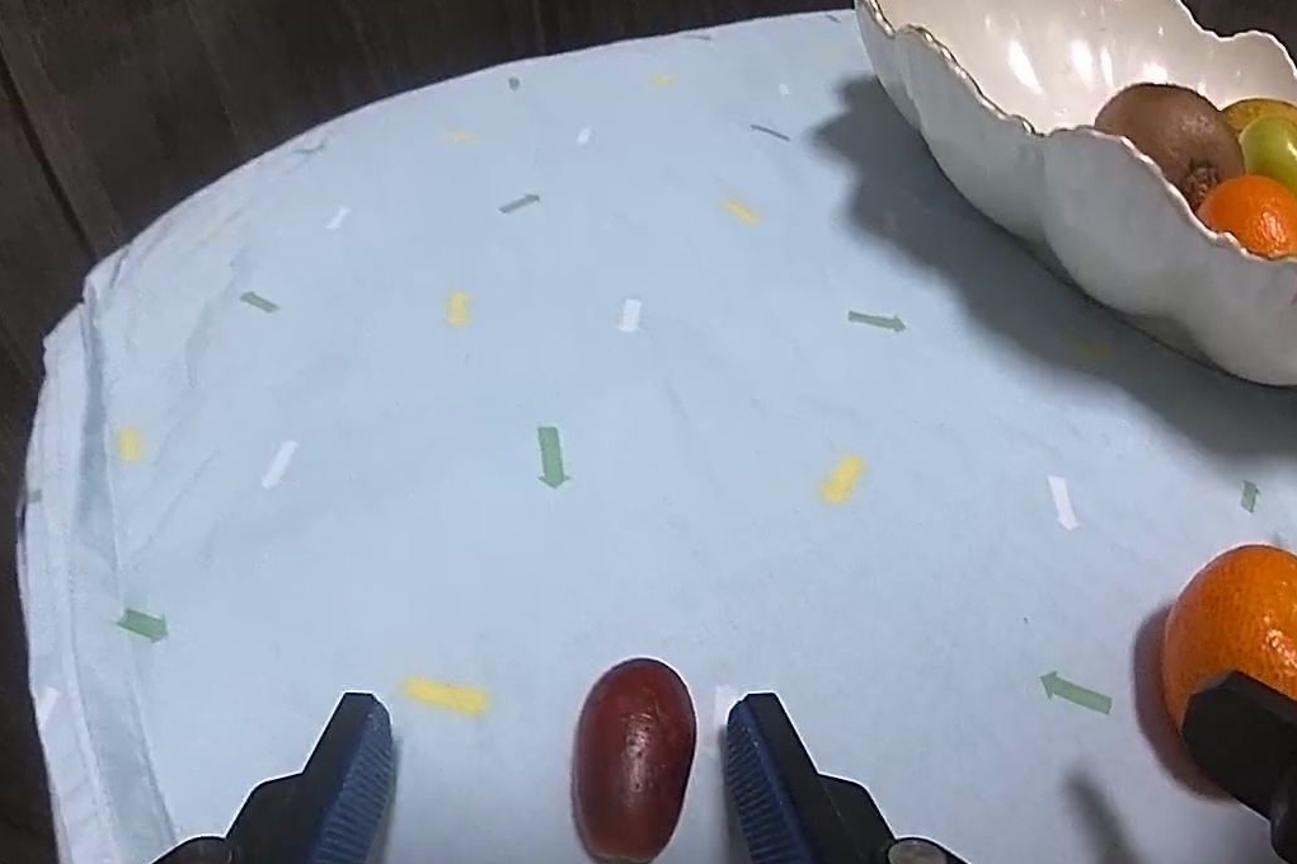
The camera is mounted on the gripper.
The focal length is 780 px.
**Question:** After rotating the image 180 degrees, is the brown kiwi on the left or right of the small red tomato at [633, 738]?
**Answer:** left

**Question:** Would the left-right distance between the brown kiwi and the small red tomato at [633, 738] start shrinking if the brown kiwi rolled toward the left of the picture?
**Answer:** yes

**Question:** Want the scalloped bowl at [994, 62] farther from the image centre? Push it from which side, right or left?
**Answer:** left

**Question:** If you faced the camera, which of your ears, left or right, would be farther from the scalloped bowl at [994, 62]?
**Answer:** right

